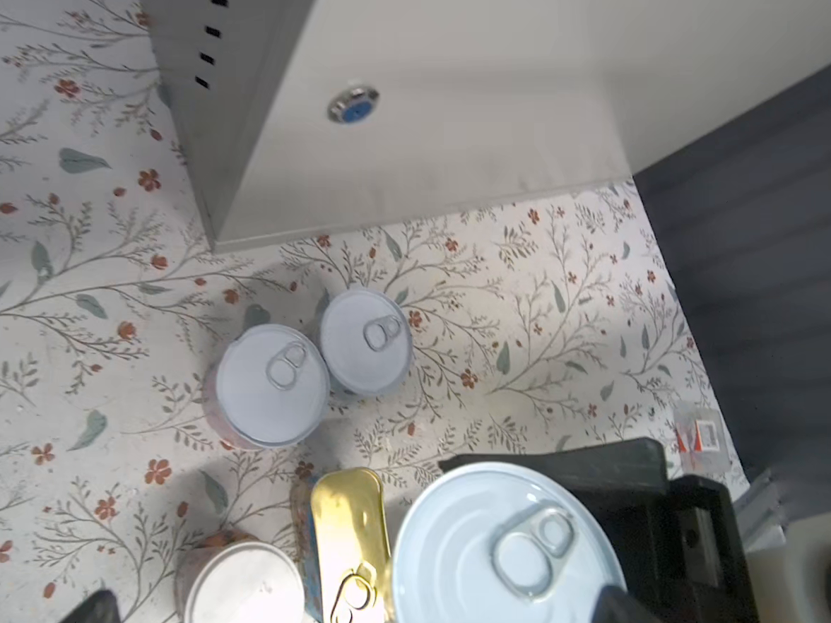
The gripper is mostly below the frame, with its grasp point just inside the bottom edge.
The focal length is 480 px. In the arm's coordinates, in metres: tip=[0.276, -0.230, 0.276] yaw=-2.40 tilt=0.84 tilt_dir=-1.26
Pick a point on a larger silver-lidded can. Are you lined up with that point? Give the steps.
Larger silver-lidded can: at (273, 386)
Spot straight below the gripper: (186, 526)
Gap right in the picture ≈ 0.039 m
Gap up in the picture ≈ 0.082 m
Picture right, in the arm's axes = (cos(yaw), sin(yaw)) = (cos(-2.40), sin(-2.40)) = (-0.737, -0.675)
Picture up, in the arm's axes = (-sin(yaw), cos(yaw)) = (0.675, -0.737)
Move = gap right × picture right + gap up × picture up = 0.039 × (-0.737, -0.675) + 0.082 × (0.675, -0.737) = (0.027, -0.087) m
Target = tip + move = (0.276, -0.230) + (0.027, -0.087) = (0.303, -0.317) m
Length of the move = √(0.027² + (-0.087)²) = 0.091 m
Lined up (within 0.02 m)? 0.091 ≥ 0.02, so no
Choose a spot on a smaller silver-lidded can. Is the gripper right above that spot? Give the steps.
Smaller silver-lidded can: at (364, 341)
Spot straight below the gripper: (186, 526)
Gap right in the picture ≈ 0.105 m
Gap up in the picture ≈ 0.117 m
Picture right, in the arm's axes = (cos(yaw), sin(yaw)) = (cos(-2.40), sin(-2.40)) = (-0.737, -0.675)
Picture up, in the arm's axes = (-sin(yaw), cos(yaw)) = (0.675, -0.737)
Move = gap right × picture right + gap up × picture up = 0.105 × (-0.737, -0.675) + 0.117 × (0.675, -0.737) = (0.002, -0.157) m
Target = tip + move = (0.276, -0.230) + (0.002, -0.157) = (0.278, -0.387) m
Length of the move = √(0.002² + (-0.157)²) = 0.157 m
Lined up (within 0.02 m)? 0.157 ≥ 0.02, so no
